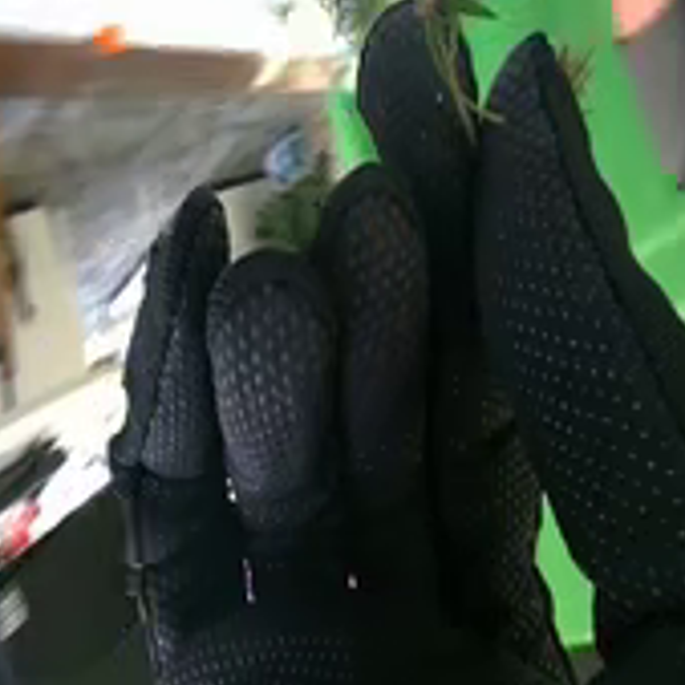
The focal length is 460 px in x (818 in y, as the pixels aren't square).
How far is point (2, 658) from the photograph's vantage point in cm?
58.7

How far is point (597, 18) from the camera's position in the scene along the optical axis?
116.2cm

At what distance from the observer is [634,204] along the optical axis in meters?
1.189

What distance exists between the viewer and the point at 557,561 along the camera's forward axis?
142.6 cm

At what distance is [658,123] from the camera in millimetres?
761

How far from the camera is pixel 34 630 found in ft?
2.140

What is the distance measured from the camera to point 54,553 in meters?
0.694

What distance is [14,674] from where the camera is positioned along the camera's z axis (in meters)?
0.599

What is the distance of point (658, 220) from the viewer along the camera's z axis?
1.169 meters
